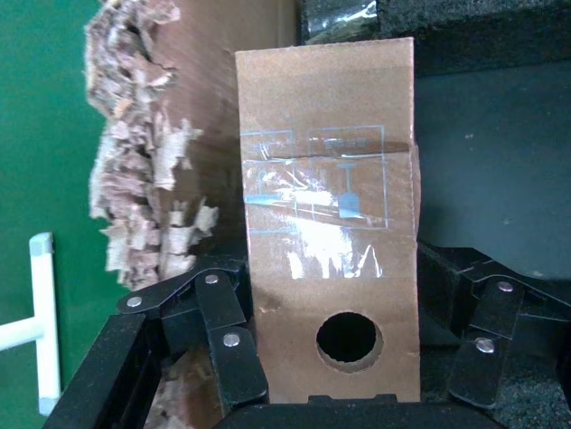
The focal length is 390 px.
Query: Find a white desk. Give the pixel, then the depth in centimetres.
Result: No white desk in this image
Query: Where in the image can you see any box?
Result: (327, 177)
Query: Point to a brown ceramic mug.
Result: Can't see any brown ceramic mug
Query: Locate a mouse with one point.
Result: Not in view
